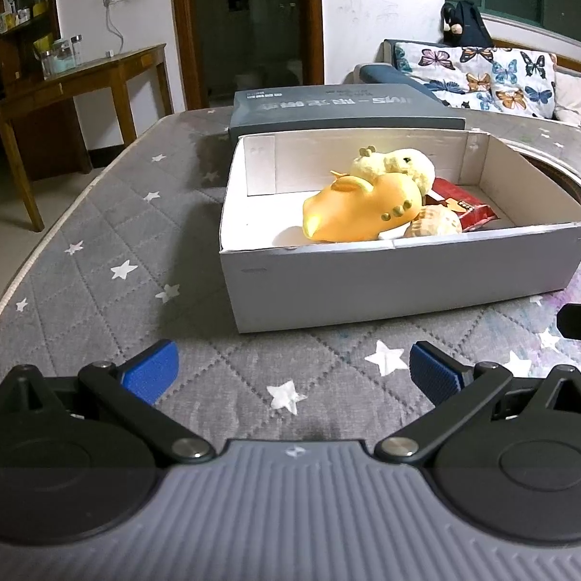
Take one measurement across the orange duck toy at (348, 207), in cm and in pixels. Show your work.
Real span ~ 9.0 cm
Edges: (302, 207), (421, 207)
Span in the image = 421 - 302 = 119 px
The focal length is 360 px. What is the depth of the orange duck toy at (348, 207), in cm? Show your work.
Depth = focal length * real span / span in the image = 360 * 9.0 / 119 = 27.2 cm
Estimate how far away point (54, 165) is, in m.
2.161
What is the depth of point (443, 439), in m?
0.061
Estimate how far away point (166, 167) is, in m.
0.452
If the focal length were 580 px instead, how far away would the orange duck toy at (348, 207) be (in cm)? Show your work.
Depth = focal length * real span / span in the image = 580 * 9.0 / 119 = 43.9 cm
